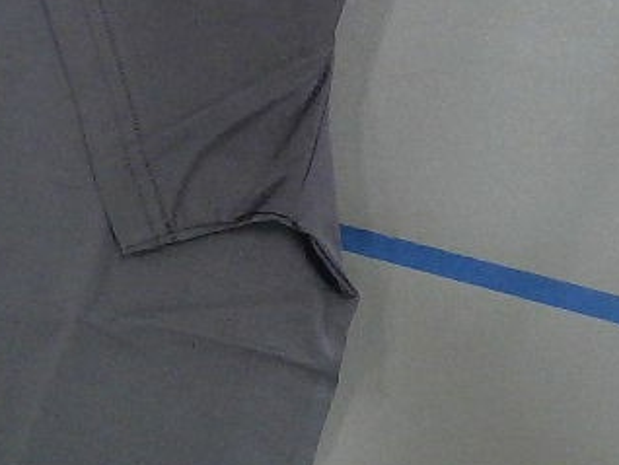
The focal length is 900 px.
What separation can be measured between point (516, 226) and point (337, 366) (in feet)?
0.281

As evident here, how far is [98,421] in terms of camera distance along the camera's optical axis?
0.362 metres

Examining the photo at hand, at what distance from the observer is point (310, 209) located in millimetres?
338

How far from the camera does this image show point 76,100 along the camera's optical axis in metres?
0.352

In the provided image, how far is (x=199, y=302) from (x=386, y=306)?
7.2 cm

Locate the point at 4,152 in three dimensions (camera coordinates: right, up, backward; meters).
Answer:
(-0.123, 0.032, -0.359)

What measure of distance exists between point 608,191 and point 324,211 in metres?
0.103

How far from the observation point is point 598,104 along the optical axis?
32.5cm

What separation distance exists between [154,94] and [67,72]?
0.037m

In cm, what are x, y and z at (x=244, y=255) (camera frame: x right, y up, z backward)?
(-2.5, -0.9, -34.8)

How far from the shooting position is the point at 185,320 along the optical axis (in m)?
0.354

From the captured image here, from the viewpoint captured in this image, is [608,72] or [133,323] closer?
[608,72]

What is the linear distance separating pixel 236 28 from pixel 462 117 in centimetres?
9.2

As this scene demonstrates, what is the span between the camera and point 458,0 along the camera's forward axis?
0.330 metres

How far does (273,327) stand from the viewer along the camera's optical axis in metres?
0.349

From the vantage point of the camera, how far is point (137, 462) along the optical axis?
0.361m

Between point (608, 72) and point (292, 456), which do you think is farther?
point (292, 456)

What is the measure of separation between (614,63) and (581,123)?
24 millimetres

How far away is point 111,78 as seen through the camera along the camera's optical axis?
0.349 metres

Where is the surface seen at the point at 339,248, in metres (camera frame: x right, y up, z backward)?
(0.011, -0.006, -0.339)

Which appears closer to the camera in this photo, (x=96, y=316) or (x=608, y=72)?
(x=608, y=72)
